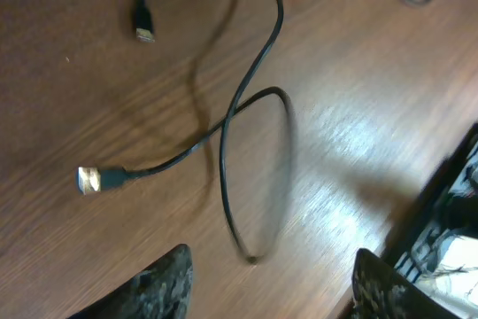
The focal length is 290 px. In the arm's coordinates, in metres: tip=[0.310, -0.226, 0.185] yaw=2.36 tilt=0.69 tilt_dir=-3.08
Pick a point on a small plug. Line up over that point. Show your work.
Small plug: pixel (96, 180)
Going straight down, the gripper lands at: (175, 201)
Error right in the picture ≈ -0.064 m
Error up in the picture ≈ 0.021 m
Picture right, in the arm's axes = (cos(yaw), sin(yaw)) = (cos(2.36), sin(2.36)) = (-0.710, 0.704)
Picture up, in the arm's axes = (-sin(yaw), cos(yaw)) = (-0.704, -0.710)
Move = error right × picture right + error up × picture up = -0.064 × (-0.710, 0.704) + 0.021 × (-0.704, -0.710) = (0.031, -0.060) m
Goal = tip + move = (0.310, -0.226) + (0.031, -0.060) = (0.341, -0.286) m
Length of the move = √(0.031² + (-0.060)²) = 0.068 m
Lined up before moving (within 0.02 m)? 0.068 ≥ 0.02, so no
